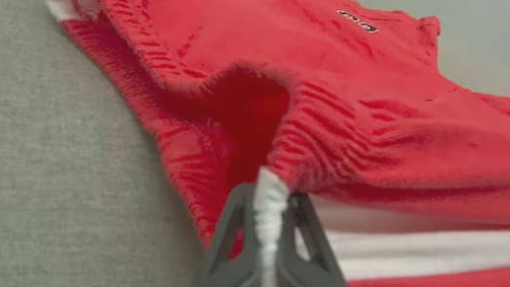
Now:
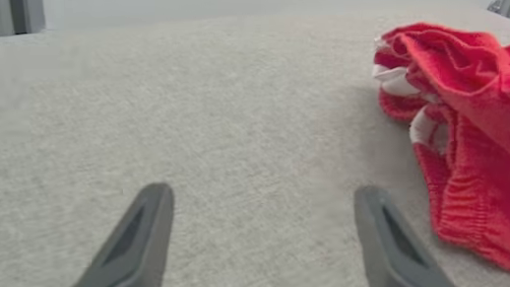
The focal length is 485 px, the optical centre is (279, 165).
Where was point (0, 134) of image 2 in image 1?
hidden
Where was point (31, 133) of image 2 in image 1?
hidden
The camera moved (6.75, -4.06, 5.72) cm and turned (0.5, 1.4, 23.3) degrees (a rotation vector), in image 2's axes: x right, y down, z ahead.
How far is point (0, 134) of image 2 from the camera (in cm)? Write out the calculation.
Match in image 1: hidden, so can't triangulate
Depth by eye ~ 21.0 cm
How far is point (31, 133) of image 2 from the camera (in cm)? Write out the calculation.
Match in image 1: hidden, so can't triangulate
Depth by eye ~ 21.4 cm
